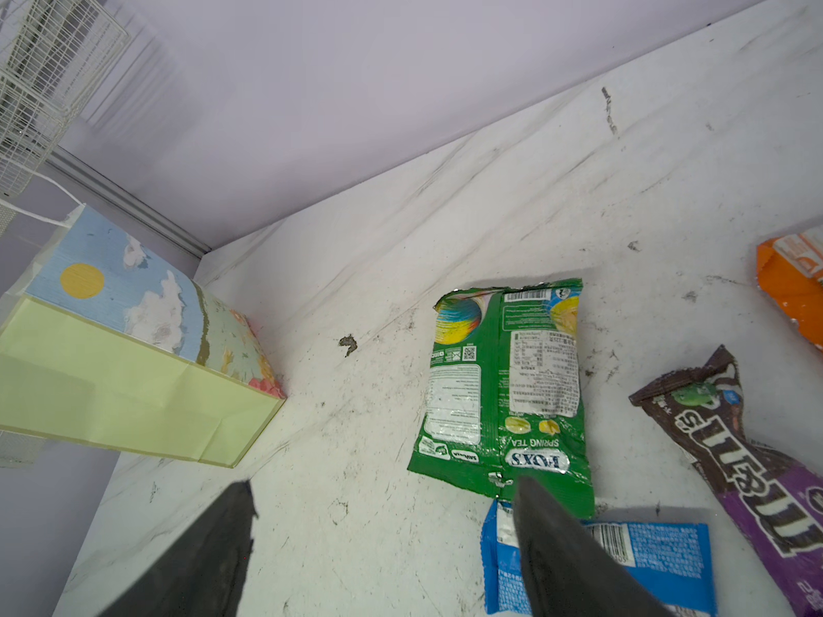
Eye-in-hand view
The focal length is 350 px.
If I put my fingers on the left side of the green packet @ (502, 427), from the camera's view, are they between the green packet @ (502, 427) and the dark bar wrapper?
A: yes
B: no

B

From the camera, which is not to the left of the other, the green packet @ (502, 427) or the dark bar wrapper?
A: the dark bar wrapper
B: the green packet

A

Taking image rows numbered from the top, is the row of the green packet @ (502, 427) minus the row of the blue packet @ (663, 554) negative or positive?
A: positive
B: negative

B

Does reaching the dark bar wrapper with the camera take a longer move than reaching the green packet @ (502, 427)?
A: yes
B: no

B

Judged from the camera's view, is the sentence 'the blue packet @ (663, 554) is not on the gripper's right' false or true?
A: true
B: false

B

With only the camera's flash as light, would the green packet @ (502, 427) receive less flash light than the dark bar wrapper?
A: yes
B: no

A

